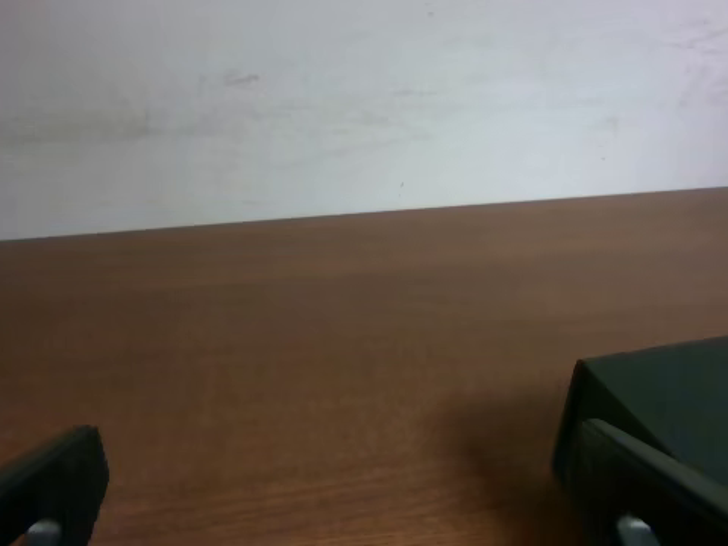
depth from camera for point (384, 214)
In m, please. 0.640 meters
Is the distance from the camera to point (305, 357) smaller than the distance from the camera to point (281, 43)? (Y/N) Y
Which is farther from the spot the photo was taken from, point (590, 416) or point (279, 281)? point (279, 281)
Quick one: point (637, 193) nearer the lens than point (290, 272)? (Y/N) N
I'd like to know the distance between point (384, 214) and point (305, 357). In m, please. 0.298 meters
